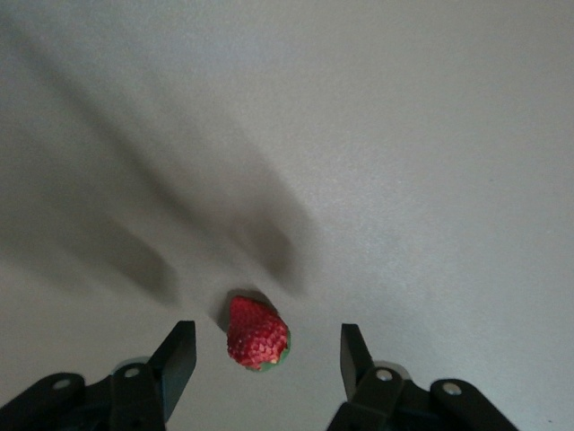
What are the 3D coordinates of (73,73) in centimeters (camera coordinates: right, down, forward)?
(-8.9, -6.0, 14.1)

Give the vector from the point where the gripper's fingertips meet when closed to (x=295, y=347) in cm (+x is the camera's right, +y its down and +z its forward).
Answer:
(1.4, 1.0, 3.2)

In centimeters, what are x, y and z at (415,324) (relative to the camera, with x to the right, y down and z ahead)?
(7.4, 6.2, 20.4)

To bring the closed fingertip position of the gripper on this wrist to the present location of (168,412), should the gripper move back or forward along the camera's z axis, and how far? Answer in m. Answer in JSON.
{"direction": "back", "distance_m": 0.041}

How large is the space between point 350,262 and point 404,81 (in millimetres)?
93

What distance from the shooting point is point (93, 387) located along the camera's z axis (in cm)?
11.1

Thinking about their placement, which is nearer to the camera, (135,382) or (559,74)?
(135,382)

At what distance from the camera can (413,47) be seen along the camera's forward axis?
157mm

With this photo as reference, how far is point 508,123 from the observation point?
174 mm

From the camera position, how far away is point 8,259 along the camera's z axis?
159 mm

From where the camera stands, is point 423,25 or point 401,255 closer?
point 423,25

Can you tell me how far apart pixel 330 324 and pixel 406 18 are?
157mm

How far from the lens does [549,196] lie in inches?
7.49

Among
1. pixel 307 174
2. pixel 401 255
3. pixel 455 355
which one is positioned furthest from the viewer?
pixel 455 355

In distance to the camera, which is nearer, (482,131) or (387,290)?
(482,131)

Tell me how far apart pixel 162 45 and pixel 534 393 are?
305 millimetres

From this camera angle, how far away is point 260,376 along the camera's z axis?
7.82 inches

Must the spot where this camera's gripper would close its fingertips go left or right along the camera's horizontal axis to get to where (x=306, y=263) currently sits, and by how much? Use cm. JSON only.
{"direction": "right", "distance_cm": 1.9}

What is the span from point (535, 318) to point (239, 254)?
0.618 ft

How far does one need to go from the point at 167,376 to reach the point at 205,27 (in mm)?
137

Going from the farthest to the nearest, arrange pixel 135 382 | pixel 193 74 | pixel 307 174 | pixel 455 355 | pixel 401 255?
pixel 455 355 > pixel 401 255 > pixel 307 174 > pixel 193 74 > pixel 135 382

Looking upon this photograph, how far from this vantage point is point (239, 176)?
0.536 ft

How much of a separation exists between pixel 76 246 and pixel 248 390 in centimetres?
12.1

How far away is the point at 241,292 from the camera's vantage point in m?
0.181

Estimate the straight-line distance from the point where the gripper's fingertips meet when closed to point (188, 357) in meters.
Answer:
0.037

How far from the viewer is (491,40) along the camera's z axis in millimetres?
161

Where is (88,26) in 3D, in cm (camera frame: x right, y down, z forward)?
(-8.0, -7.7, 13.7)
